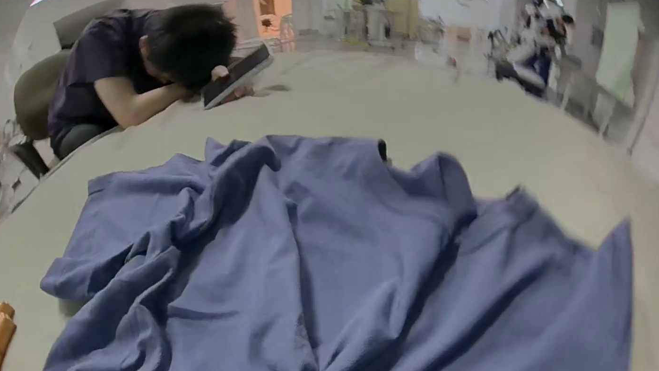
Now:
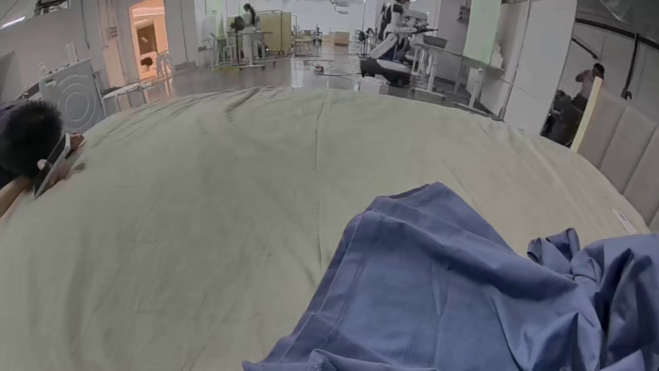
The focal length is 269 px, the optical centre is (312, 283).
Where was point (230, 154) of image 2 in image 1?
[518, 144]
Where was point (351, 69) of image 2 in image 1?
[480, 68]
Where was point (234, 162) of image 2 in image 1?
[531, 156]
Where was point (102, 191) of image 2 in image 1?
[360, 122]
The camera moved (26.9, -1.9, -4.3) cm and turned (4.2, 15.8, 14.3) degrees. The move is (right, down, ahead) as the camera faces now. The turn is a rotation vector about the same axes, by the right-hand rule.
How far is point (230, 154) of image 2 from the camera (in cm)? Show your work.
Match in image 1: (518, 144)
Lens distortion: too large to triangulate
Estimated depth ~ 37.7 cm
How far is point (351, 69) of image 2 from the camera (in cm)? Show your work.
Match in image 1: (480, 68)
Lens distortion: too large to triangulate
Estimated depth ~ 359.9 cm
